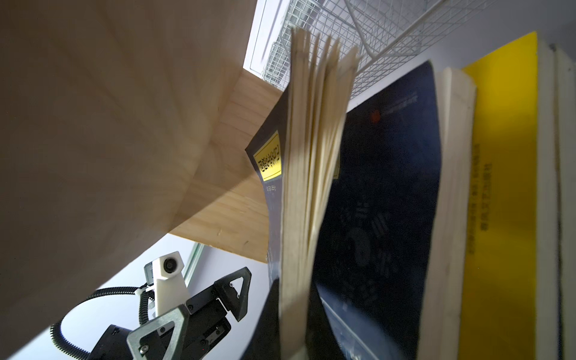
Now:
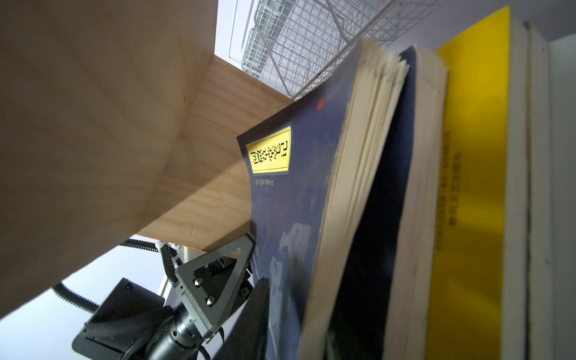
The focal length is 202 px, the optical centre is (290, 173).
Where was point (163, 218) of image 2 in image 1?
[192, 219]
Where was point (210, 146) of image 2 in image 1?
[237, 153]
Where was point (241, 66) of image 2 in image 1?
[262, 77]
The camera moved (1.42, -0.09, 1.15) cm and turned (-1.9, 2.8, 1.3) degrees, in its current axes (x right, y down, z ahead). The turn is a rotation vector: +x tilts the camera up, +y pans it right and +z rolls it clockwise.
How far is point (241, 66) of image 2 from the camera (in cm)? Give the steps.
In image 1: (262, 77)
Lens distortion: small, but non-square pixels can throw off triangulation
Depth ≈ 47.4 cm
